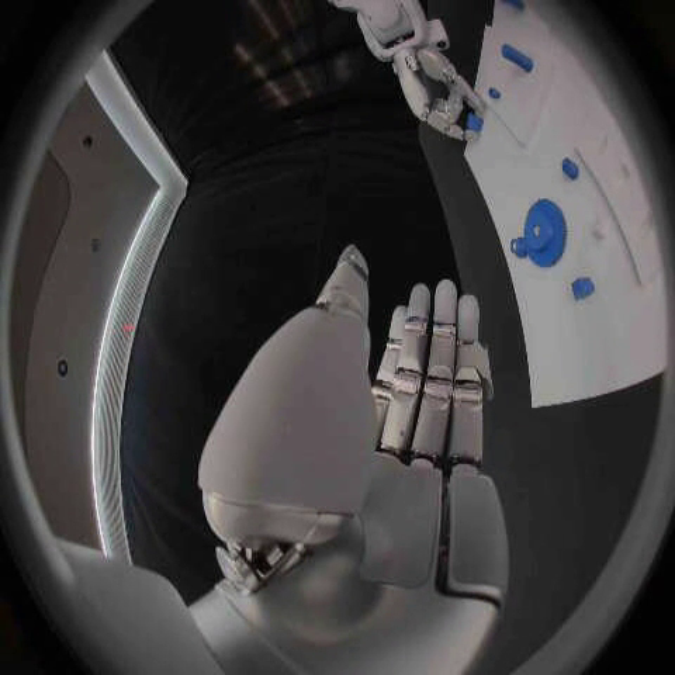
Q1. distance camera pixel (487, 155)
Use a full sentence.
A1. In camera coordinates, pixel (487, 155) has a depth of 19.5 cm.

